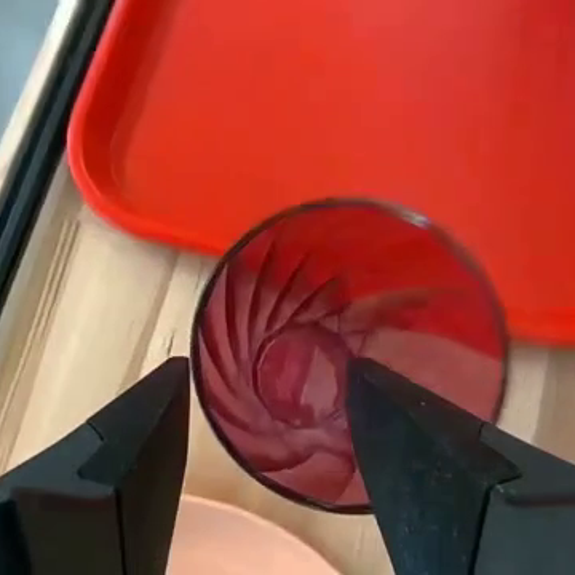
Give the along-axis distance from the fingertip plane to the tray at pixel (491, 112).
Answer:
25 cm
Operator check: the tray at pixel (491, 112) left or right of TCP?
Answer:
right
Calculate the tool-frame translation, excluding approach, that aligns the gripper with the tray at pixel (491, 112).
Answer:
right 16 cm / up 5 cm
